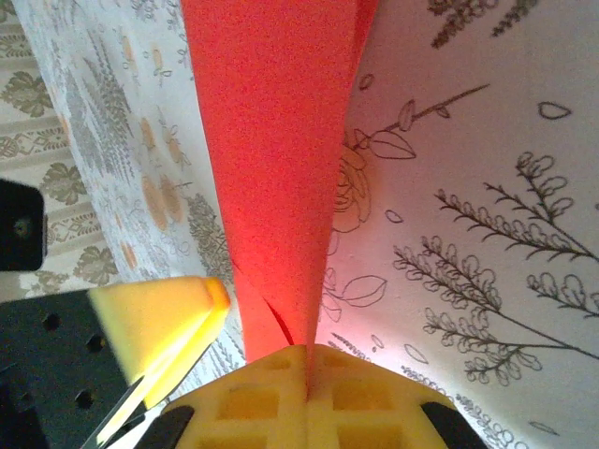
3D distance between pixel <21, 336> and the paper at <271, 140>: 10.6 cm
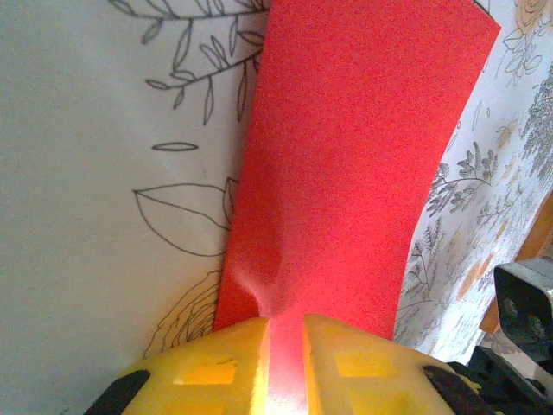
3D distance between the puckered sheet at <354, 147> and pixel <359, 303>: 6.6 cm
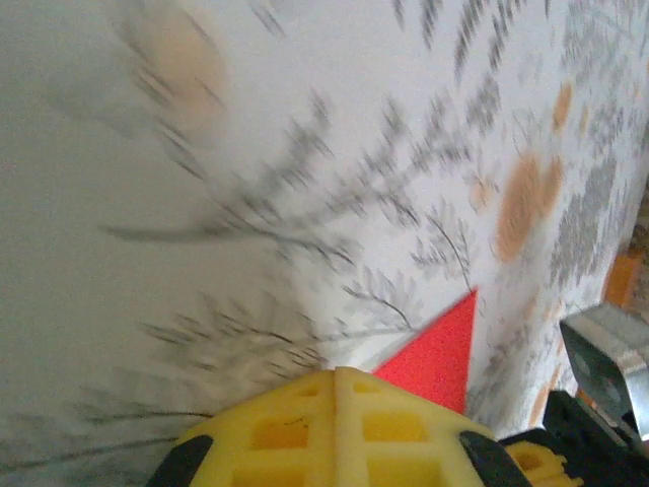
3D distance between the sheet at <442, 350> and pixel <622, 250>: 46.9 cm
